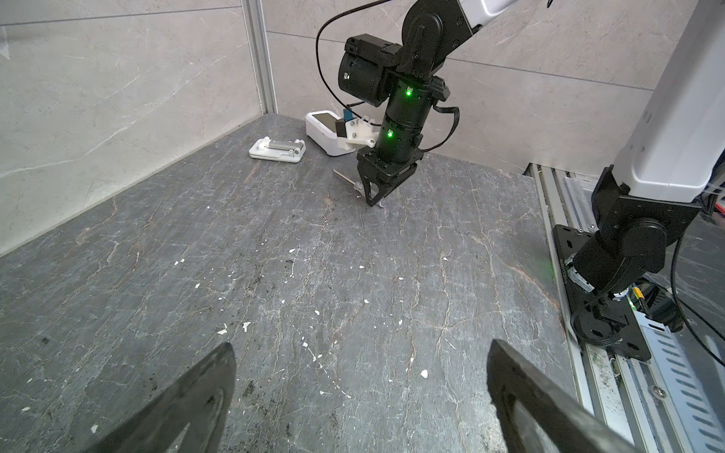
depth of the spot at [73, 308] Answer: roughly 30 cm
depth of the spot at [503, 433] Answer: roughly 8 cm
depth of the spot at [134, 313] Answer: roughly 30 cm
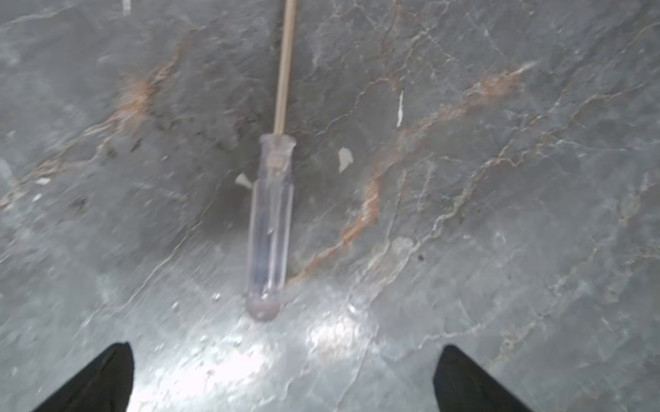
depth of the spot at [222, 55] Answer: roughly 13 cm
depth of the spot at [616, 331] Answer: roughly 19 cm
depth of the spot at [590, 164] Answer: roughly 17 cm
